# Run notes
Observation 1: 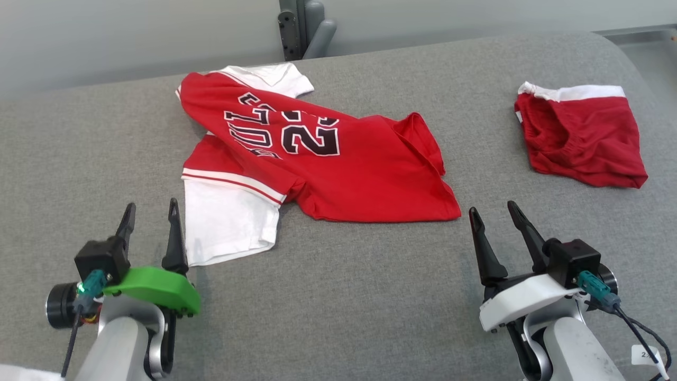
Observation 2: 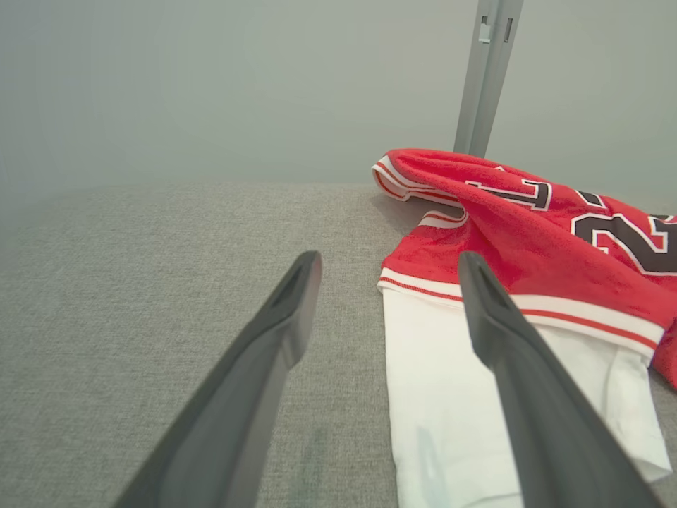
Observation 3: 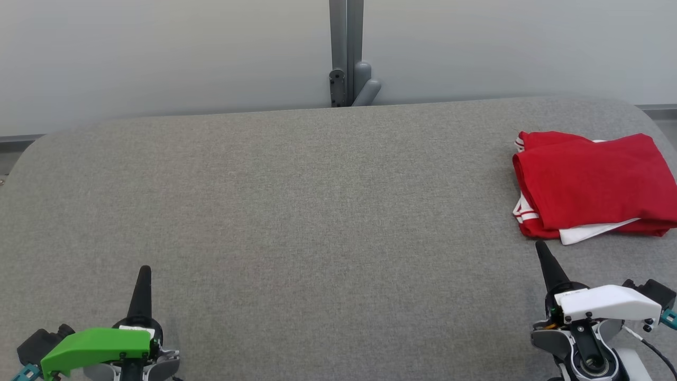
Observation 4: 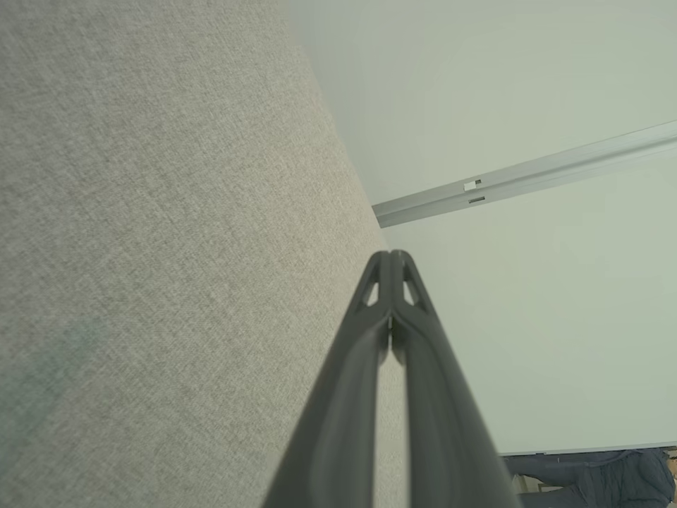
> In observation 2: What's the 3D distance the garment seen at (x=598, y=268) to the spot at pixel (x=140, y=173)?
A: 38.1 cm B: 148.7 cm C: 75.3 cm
C
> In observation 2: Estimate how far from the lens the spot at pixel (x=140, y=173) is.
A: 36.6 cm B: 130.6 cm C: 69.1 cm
C
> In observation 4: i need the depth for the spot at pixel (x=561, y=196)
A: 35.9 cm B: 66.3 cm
B
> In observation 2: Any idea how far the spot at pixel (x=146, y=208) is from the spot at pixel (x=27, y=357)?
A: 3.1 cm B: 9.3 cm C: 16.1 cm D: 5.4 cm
C
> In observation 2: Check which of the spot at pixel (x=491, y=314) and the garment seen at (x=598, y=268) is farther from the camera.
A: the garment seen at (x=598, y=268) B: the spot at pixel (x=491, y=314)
A
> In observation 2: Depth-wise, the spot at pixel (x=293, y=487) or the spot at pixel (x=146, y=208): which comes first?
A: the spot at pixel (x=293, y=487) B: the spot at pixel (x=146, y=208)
A
